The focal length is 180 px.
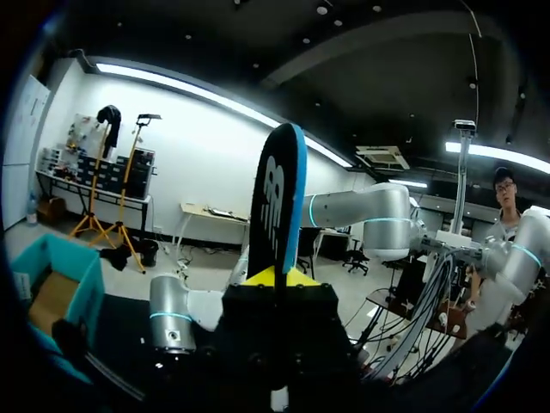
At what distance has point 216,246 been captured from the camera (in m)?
3.094

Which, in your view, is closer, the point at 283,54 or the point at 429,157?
the point at 283,54

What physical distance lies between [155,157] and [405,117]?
4287 millimetres

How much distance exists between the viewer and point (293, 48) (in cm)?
177.4

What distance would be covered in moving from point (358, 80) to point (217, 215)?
3.013m

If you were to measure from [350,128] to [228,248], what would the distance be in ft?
12.089

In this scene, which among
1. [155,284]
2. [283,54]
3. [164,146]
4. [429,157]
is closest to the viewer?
[155,284]

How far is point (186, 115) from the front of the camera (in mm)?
2405

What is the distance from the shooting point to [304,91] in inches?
114.95

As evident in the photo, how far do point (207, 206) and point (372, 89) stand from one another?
3337 millimetres

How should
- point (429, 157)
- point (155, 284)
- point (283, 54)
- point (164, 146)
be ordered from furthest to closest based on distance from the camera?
point (429, 157) > point (164, 146) > point (283, 54) > point (155, 284)

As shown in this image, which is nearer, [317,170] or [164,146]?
[164,146]

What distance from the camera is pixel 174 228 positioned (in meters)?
2.612

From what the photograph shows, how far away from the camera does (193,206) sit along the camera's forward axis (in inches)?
105.59

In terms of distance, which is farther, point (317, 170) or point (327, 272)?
point (317, 170)

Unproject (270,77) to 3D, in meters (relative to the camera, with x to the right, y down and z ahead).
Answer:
(-0.130, -1.949, 2.326)

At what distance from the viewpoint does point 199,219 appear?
2.839 m

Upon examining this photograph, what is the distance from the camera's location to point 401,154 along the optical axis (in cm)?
292.1

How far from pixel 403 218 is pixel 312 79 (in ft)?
10.001

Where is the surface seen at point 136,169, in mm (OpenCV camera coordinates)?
(-1906, -438, 1845)

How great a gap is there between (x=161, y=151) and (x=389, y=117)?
400.4cm

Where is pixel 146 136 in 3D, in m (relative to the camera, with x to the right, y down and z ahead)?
(-2.029, -1.017, 2.100)

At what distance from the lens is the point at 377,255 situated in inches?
13.91
